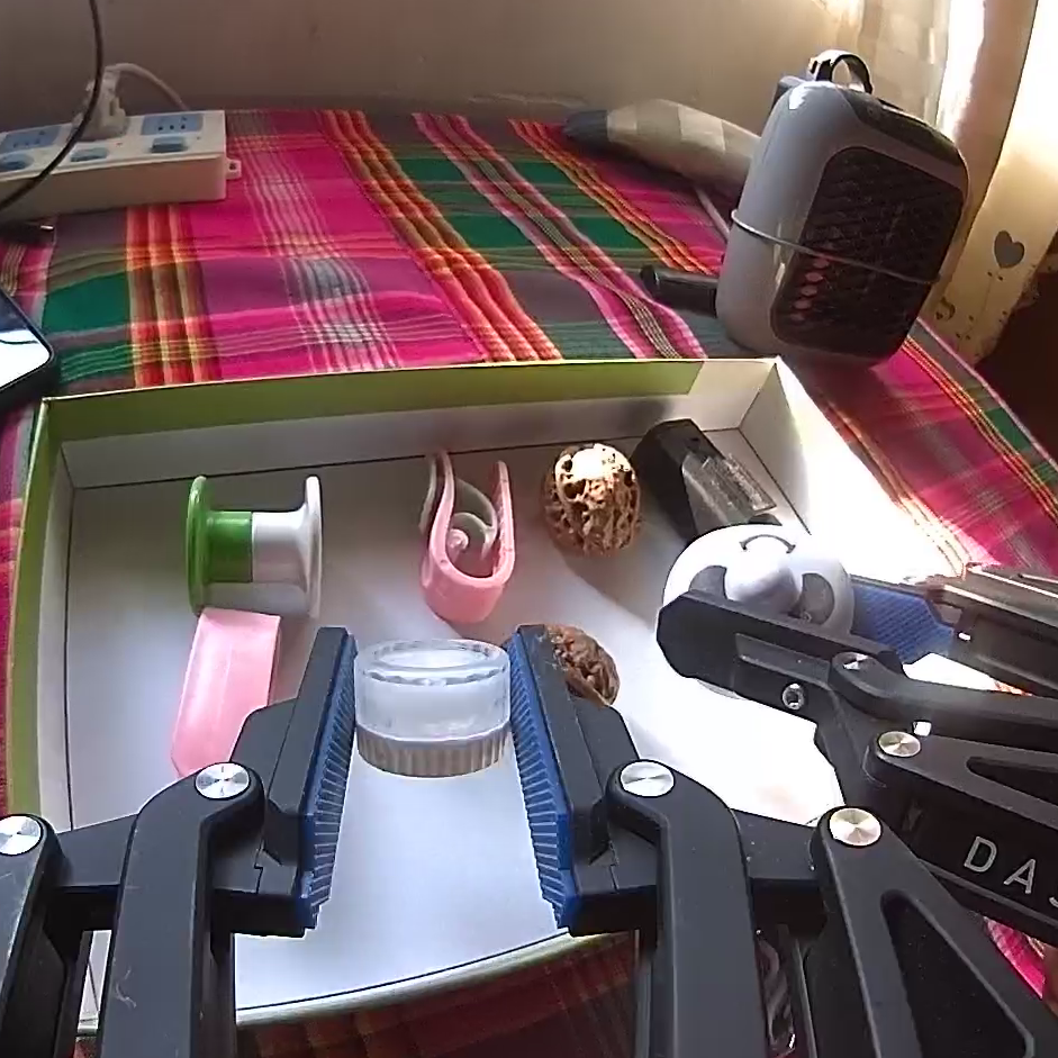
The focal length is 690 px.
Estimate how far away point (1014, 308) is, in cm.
67.6
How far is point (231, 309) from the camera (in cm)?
25.3
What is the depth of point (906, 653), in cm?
13.1
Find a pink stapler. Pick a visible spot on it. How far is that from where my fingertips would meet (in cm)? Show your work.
Where the fingertips would meet: at (429, 652), depth ~ 13.1 cm
Pink stapler: at (471, 551), depth ~ 17.7 cm
Forward = object depth - fingertip depth = 17.7 - 13.1 = 4.6 cm
Right of the fingertips ~ 1.1 cm
Down from the fingertips ~ -1.4 cm
Straight-line distance = sqrt(forward**2 + right**2 + down**2) = sqrt(4.6**2 + 1.1**2 + (-1.4)**2) = 4.9 cm
